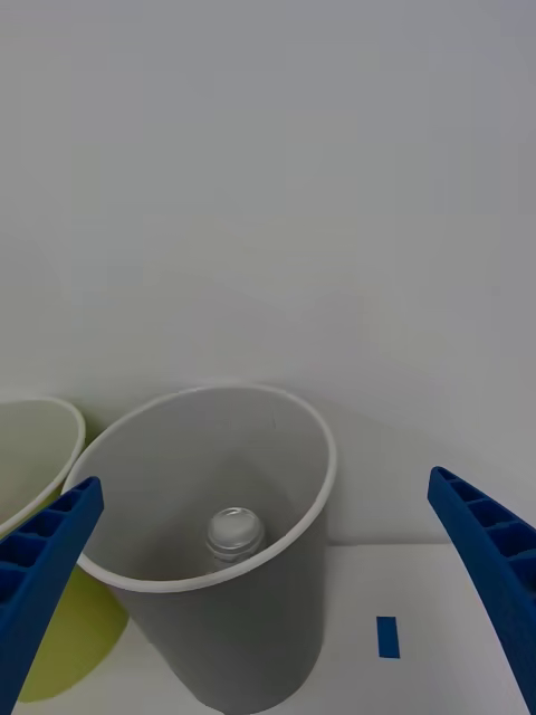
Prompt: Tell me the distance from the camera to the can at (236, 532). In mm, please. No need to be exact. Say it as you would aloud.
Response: three hundred seventy-six millimetres

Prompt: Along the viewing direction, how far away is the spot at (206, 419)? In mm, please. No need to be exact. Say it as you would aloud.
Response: four hundred twenty-nine millimetres

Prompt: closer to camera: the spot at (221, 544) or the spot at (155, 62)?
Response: the spot at (155, 62)

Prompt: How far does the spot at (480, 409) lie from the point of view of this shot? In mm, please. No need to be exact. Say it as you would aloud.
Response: four hundred ten millimetres

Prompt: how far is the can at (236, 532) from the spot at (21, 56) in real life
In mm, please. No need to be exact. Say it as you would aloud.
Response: four hundred millimetres

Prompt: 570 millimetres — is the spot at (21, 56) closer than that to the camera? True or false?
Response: true

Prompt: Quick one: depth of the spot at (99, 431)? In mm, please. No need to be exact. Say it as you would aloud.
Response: four hundred seventy-five millimetres

